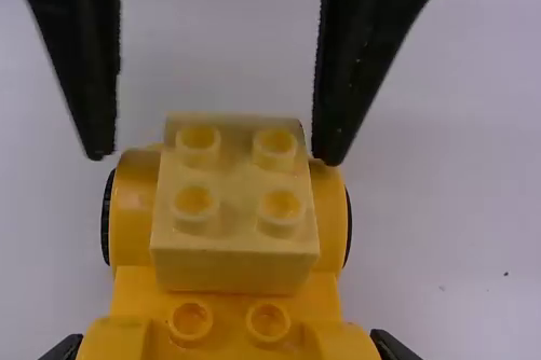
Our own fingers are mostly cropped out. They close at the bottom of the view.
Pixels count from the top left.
- distance from camera to the block at (235, 230): 82 millimeters
- in-plane offset from the tool axis to the block at (235, 230): right by 1 millimeter, then up by 32 millimeters
